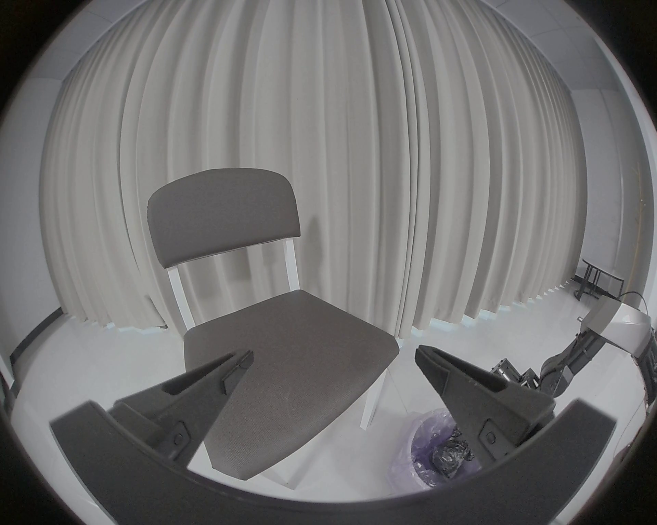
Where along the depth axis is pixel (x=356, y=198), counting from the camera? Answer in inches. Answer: The camera is 27 inches from pixel (x=356, y=198).
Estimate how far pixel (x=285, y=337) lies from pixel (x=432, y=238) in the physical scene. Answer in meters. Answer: They're about 0.77 meters apart.
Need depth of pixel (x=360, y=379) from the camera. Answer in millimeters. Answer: Close to 251 millimeters.
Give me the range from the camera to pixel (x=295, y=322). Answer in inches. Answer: About 15 inches from the camera.
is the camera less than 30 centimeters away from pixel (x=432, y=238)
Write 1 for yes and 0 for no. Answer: 0
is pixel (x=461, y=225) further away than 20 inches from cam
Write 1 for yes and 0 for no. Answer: 1
